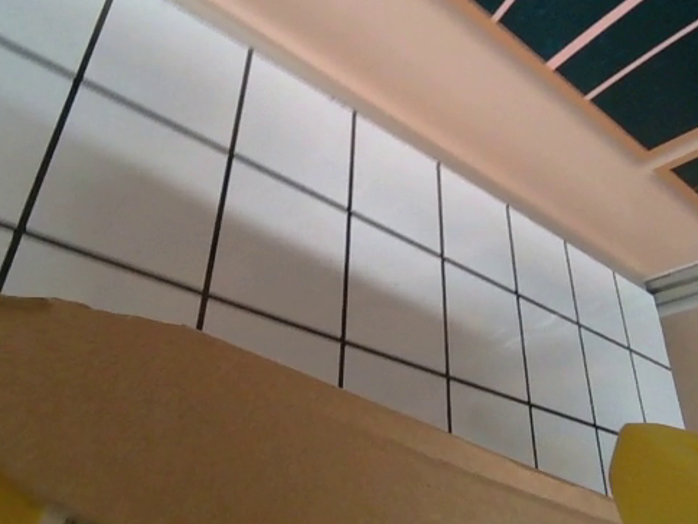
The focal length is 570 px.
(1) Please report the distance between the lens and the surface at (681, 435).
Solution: 0.088 meters from the camera.
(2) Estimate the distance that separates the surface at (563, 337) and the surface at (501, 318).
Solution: Somewhere around 0.095 meters.
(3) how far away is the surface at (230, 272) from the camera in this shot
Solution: 0.334 meters, roughly.
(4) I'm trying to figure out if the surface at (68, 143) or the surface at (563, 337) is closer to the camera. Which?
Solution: Should be the surface at (68, 143).
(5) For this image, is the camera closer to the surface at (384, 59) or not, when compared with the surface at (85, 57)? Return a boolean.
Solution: False
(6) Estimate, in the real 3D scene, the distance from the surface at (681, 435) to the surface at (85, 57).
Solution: 0.339 meters or so.
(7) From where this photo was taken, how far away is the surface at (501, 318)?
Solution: The surface at (501, 318) sits about 0.499 meters away.
